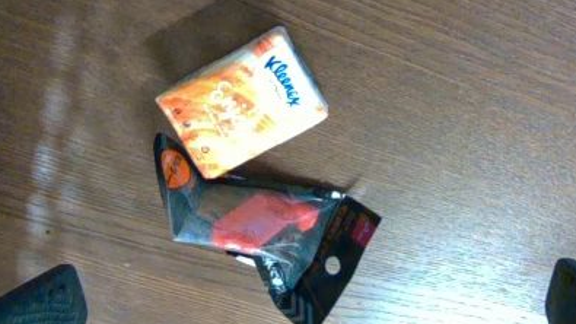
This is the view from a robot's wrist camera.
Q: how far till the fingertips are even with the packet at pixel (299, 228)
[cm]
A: 14.4 cm.
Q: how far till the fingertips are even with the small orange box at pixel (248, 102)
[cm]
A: 15.0 cm.
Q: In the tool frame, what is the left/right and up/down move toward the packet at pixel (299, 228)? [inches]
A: Left: 0.4 in and down: 4.0 in.
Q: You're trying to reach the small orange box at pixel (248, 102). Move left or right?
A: Left.
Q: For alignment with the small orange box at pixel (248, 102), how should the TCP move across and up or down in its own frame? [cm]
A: Left: 3.5 cm and down: 2.6 cm.
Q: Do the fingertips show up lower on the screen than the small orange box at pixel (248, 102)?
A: Yes.
